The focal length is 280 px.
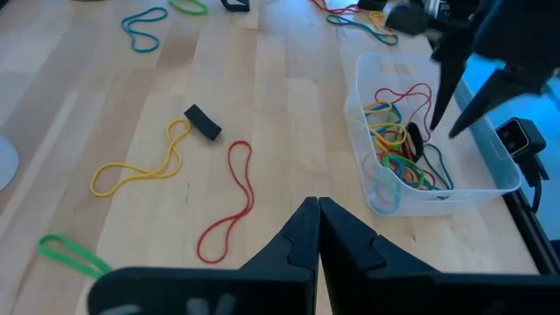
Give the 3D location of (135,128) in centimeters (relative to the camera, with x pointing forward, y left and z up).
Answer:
(34.1, 17.8, 3.9)

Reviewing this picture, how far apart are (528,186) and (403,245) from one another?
0.197 meters

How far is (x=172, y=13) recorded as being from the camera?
47.5cm

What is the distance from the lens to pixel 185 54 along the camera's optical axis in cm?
42.3

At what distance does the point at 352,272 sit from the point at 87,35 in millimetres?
511

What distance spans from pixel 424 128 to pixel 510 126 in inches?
4.05

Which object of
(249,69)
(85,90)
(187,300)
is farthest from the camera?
(249,69)

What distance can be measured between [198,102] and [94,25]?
0.225m

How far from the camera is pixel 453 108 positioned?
1.461 feet

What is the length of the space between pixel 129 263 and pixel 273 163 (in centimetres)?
17.9

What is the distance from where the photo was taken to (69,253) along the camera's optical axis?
258mm

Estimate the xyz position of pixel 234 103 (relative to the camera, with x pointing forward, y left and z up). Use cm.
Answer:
(38.5, 6.5, 7.8)

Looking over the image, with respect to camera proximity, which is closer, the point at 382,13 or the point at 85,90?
the point at 85,90

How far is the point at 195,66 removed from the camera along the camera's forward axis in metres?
0.412

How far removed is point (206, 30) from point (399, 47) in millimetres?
342

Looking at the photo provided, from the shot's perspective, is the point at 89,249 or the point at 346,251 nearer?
the point at 346,251

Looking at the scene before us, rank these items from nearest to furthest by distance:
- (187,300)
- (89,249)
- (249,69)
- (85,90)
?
(187,300)
(89,249)
(85,90)
(249,69)

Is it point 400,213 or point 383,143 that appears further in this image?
point 383,143

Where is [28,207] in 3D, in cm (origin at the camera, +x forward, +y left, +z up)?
(27.4, 24.8, -4.6)

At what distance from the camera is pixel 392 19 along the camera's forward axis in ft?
0.800

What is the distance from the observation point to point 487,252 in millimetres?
318

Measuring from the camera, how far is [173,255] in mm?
270

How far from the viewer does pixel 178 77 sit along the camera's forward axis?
0.396 m
